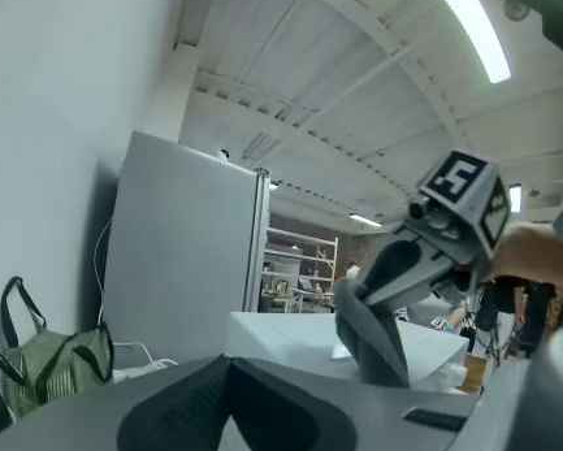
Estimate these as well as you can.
Is pixel (295, 209) less than 2.6 metres out from the lens? No
Is pixel (173, 111) less than 0.61 metres out from the lens? No
Is pixel (206, 174) less than 0.5 metres out from the lens? No
Is pixel (380, 111) less than 1 metre out from the lens? No
